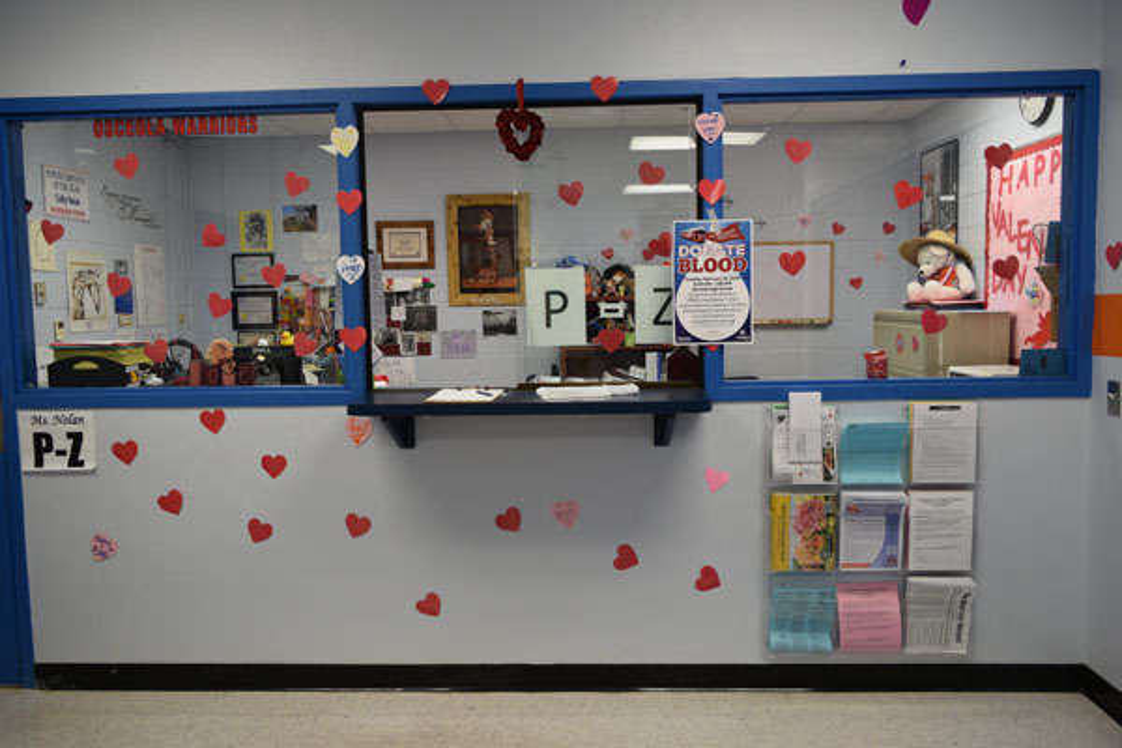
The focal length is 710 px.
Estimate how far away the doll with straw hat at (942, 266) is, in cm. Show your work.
Opposite edges: (902, 258), (971, 258)
Actual size: about 26.3 cm
Apparent size = 971 - 902 = 69 px
Distance = focal length * actual size / apparent size = 710 * 26.3 / 69 = 270.6 cm
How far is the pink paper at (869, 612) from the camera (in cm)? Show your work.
Opposite edges: (868, 581), (868, 651)
Actual size: about 24.2 cm
Apparent size = 651 - 581 = 70 px
Distance = focal length * actual size / apparent size = 710 * 24.2 / 70 = 245.5 cm
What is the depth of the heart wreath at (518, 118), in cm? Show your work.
Opposite edges: (518, 79), (526, 161)
Actual size: about 28.0 cm
Apparent size = sqrt((526 - 518)^2 + (161 - 79)^2) = 82 px
Distance = focal length * actual size / apparent size = 710 * 28.0 / 82 = 242.4 cm
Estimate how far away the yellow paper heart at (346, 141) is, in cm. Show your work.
Opposite edges: (345, 125), (345, 157)
Actual size: about 10.6 cm
Apparent size = 157 - 125 = 32 px
Distance = focal length * actual size / apparent size = 710 * 10.6 / 32 = 235.2 cm
